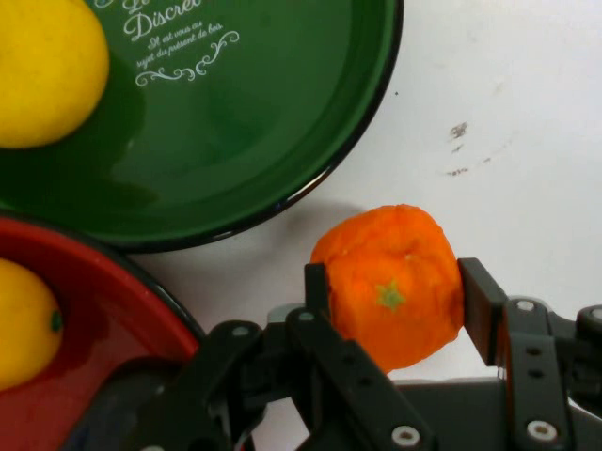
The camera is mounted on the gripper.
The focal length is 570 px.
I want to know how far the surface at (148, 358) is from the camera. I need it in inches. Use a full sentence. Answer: The distance between the lens and the surface at (148, 358) is 8.9in.
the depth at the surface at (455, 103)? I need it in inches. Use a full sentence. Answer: Relative to the camera, the surface at (455, 103) sits at a depth of 11.2in.
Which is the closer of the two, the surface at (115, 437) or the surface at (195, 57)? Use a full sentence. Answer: Of the surface at (115, 437) and the surface at (195, 57), the one in front from the camera's view is the surface at (115, 437).
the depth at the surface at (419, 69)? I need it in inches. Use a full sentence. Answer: The distance between the lens and the surface at (419, 69) is 11.2in.
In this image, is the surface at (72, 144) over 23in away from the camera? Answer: no
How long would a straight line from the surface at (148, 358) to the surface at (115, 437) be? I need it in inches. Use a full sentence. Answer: The surface at (115, 437) lies at a distance from the surface at (148, 358) of about 1.2in.
